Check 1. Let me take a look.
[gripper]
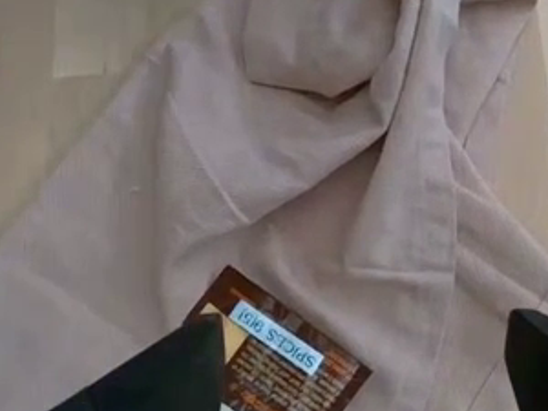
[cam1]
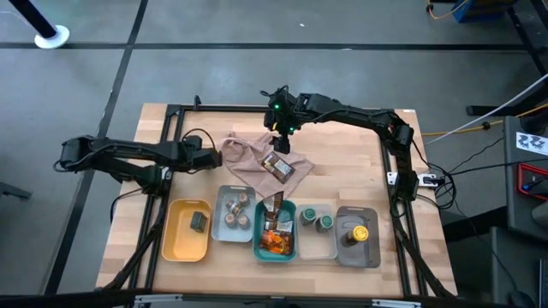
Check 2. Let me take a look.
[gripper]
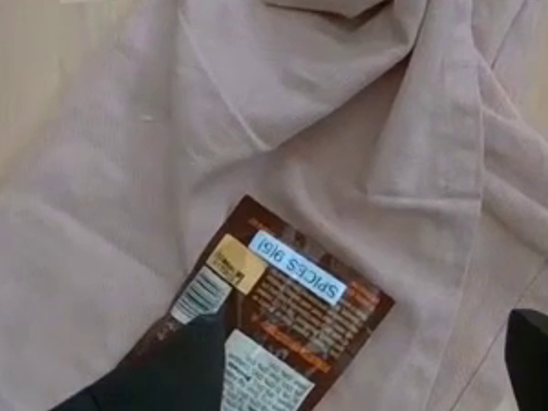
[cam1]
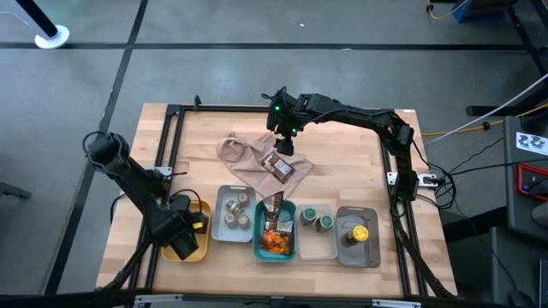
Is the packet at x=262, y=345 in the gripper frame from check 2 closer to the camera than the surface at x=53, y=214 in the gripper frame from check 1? Yep
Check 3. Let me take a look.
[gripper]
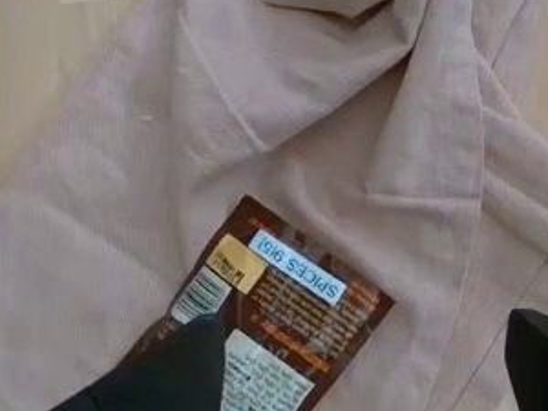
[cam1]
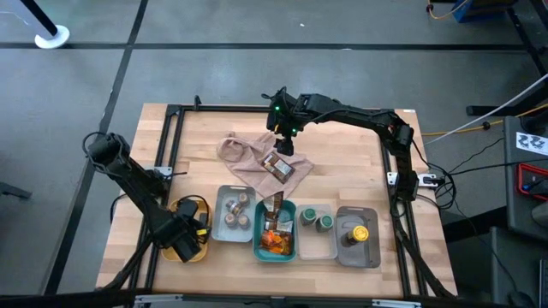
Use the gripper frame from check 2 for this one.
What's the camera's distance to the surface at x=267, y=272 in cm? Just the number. 23.7
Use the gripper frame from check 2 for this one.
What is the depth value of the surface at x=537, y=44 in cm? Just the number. 25.9
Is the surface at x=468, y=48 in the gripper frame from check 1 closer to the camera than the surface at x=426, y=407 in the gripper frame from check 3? Nope
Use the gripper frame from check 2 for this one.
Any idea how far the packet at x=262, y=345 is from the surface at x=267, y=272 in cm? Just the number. 2.9
